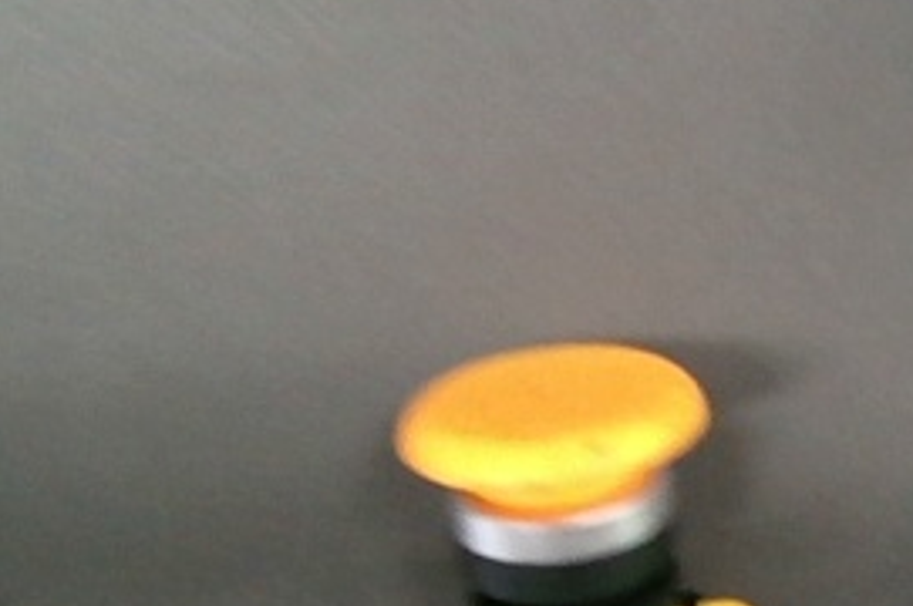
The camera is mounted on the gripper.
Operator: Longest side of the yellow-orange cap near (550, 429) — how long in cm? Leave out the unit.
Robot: 4
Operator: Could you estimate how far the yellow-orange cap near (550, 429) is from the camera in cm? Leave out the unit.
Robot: 16
